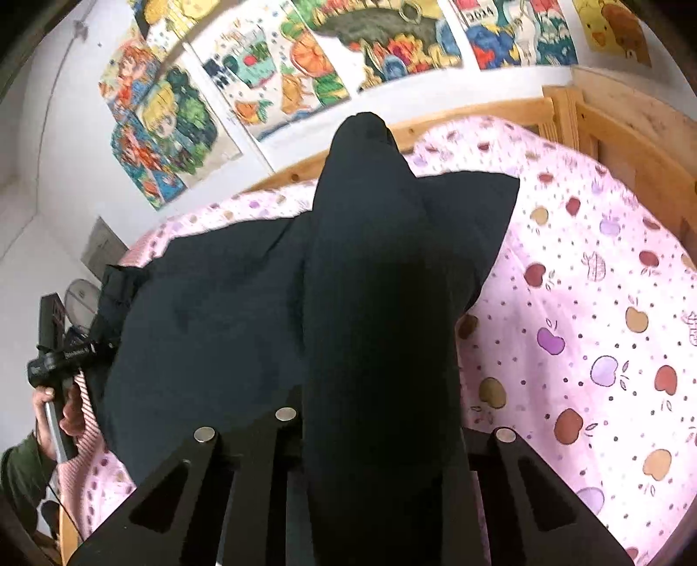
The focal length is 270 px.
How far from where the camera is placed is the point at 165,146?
22.38 inches

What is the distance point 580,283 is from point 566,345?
45mm

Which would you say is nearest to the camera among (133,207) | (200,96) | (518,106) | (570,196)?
(570,196)

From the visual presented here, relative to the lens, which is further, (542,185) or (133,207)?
(133,207)

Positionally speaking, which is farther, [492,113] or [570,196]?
[492,113]

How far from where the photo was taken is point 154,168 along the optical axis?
0.63 m

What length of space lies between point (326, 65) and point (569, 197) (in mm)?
501

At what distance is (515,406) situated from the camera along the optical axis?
110 mm

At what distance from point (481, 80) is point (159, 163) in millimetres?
897

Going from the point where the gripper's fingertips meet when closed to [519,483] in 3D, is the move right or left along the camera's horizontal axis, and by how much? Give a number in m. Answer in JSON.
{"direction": "right", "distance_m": 0.043}

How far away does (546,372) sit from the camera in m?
0.11

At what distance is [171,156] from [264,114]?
357mm

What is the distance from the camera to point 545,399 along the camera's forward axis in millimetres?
102

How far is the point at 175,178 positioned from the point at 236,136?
29.3 cm

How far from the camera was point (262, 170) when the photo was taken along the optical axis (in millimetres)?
621

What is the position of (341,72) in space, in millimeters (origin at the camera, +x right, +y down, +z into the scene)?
(-17, -442, 402)

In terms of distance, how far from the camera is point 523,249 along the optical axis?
0.537 feet

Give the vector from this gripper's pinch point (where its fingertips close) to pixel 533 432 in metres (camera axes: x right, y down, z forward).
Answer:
(0.089, 0.032, -0.033)

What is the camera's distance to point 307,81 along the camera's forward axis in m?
0.42

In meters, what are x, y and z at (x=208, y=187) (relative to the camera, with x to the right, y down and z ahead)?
(-0.428, -0.319, 0.682)

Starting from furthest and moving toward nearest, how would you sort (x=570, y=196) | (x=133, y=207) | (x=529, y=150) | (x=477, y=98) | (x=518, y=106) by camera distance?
(x=133, y=207) > (x=477, y=98) > (x=518, y=106) > (x=529, y=150) > (x=570, y=196)

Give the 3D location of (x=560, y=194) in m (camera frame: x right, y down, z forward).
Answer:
(0.175, -0.083, 0.161)

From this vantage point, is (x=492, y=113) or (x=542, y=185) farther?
(x=492, y=113)

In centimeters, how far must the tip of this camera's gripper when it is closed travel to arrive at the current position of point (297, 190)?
35.1

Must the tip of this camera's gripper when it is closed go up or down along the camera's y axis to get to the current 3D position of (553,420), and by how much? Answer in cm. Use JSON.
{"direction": "down", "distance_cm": 2.6}

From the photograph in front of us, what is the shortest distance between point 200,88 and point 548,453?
81.6 cm

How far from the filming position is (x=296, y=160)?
0.59 metres
